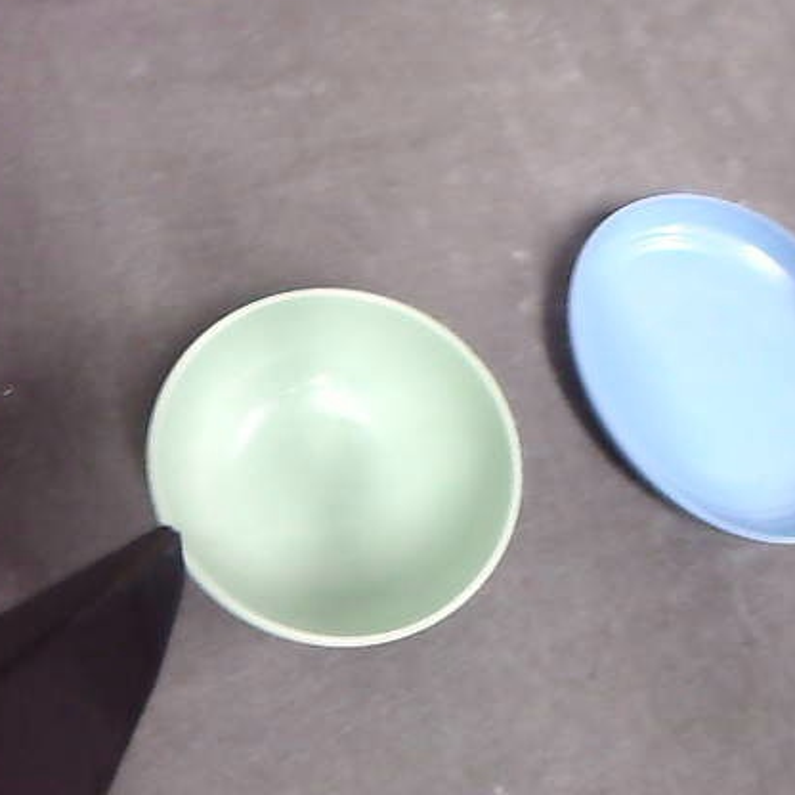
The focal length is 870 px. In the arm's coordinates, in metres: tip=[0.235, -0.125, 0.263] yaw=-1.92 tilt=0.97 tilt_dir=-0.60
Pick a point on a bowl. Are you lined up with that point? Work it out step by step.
Bowl: at (337, 459)
Spot straight below the gripper: (281, 761)
Offset right in the picture ≈ 0.007 m
Offset up in the picture ≈ 0.116 m
Picture right, in the arm's axes = (cos(yaw), sin(yaw)) = (cos(-1.92), sin(-1.92)) = (-0.342, -0.940)
Picture up, in the arm's axes = (-sin(yaw), cos(yaw)) = (0.940, -0.342)
Move = offset right × picture right + offset up × picture up = 0.007 × (-0.342, -0.940) + 0.116 × (0.940, -0.342) = (0.107, -0.046) m
Target = tip + move = (0.235, -0.125) + (0.107, -0.046) = (0.342, -0.171) m
Length of the move = √(0.107² + (-0.046)²) = 0.116 m
Lined up (within 0.02 m)? 0.116 ≥ 0.02, so no
